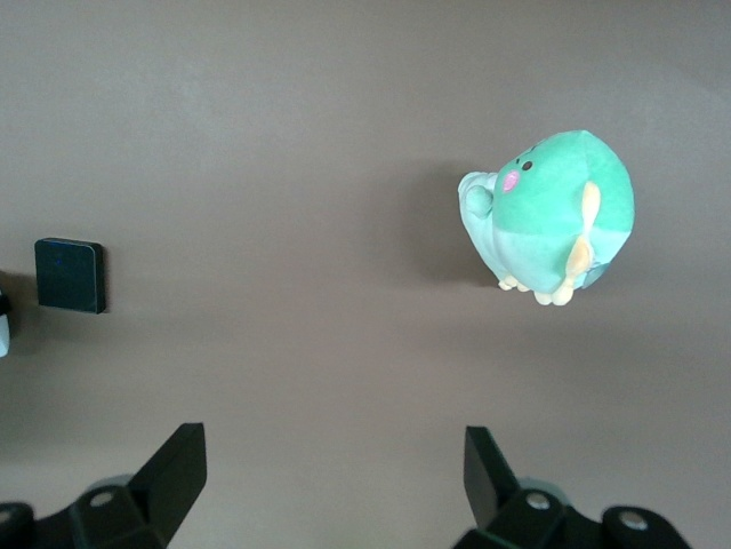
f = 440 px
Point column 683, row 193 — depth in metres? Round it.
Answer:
Roughly 0.48 m.
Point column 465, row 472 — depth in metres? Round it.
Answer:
Roughly 0.15 m.
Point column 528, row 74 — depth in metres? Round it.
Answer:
Roughly 0.46 m.
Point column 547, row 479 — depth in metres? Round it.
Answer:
Roughly 0.57 m.
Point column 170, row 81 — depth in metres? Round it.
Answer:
Roughly 0.47 m.
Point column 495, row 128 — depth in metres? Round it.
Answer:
Roughly 0.47 m.
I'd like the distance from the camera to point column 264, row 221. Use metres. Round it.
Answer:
Its depth is about 0.51 m.
